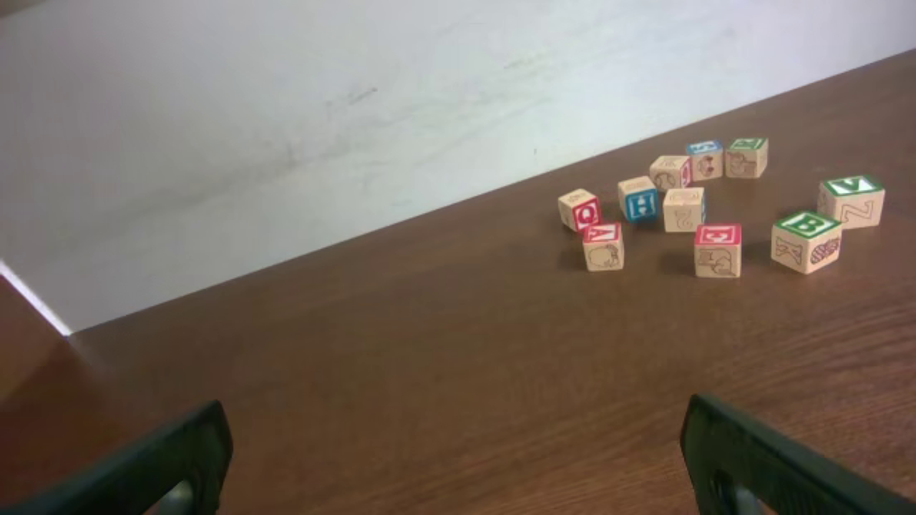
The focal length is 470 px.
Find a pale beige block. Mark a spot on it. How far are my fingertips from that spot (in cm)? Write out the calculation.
Where the fingertips would meet: pixel (455, 423), depth ≈ 9.5 cm
Pale beige block: pixel (683, 211), depth ≈ 40.5 cm
Forward = object depth - fingertip depth = 40.5 - 9.5 = 31.0 cm
Right of the fingertips ≈ 19.7 cm
Down from the fingertips ≈ -7.5 cm
Distance = √(forward² + right² + down²) = √(31.0² + 19.7² + (-7.5)²) = 37.5 cm
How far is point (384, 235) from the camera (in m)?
0.613
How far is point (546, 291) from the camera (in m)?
0.410
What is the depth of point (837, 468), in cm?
6.4
